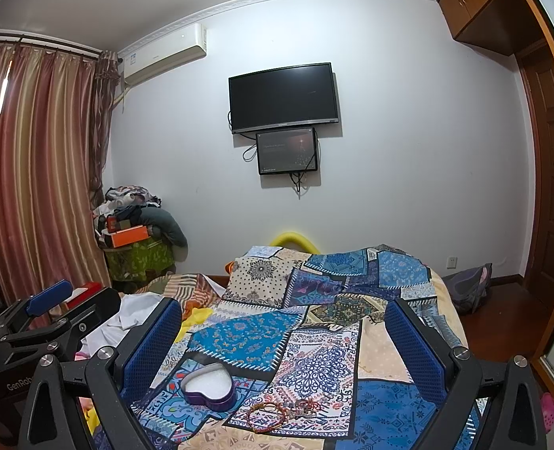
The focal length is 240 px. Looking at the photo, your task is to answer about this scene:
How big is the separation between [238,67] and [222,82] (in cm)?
17.2

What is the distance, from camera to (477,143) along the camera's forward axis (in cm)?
128.5

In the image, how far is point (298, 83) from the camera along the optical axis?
57.44 inches

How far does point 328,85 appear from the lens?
1.42 m

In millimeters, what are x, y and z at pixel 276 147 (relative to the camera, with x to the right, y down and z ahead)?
(-4, -517, 1575)

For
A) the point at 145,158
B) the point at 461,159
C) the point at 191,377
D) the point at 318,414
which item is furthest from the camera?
the point at 145,158

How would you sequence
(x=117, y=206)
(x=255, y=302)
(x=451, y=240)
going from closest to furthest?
(x=255, y=302) → (x=451, y=240) → (x=117, y=206)

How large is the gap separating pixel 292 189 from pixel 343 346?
136.2cm

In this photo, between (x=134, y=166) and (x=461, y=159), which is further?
(x=134, y=166)

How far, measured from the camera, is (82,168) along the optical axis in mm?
1545

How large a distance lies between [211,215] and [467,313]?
206.7 centimetres

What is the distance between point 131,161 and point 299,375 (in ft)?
7.50

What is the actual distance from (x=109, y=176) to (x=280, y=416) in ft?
8.19

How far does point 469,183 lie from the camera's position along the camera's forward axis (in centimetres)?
136.6

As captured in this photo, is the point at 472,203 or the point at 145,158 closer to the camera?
the point at 472,203

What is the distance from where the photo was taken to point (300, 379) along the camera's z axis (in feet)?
1.13

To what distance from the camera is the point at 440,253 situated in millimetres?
1530

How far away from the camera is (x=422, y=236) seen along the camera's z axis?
5.055ft

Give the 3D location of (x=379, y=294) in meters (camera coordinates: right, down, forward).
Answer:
(0.334, 0.225, 0.729)

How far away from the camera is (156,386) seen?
0.38 metres

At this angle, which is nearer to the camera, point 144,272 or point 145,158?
point 144,272

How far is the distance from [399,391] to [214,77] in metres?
2.08

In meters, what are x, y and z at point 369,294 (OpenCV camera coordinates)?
(0.293, 0.218, 0.713)
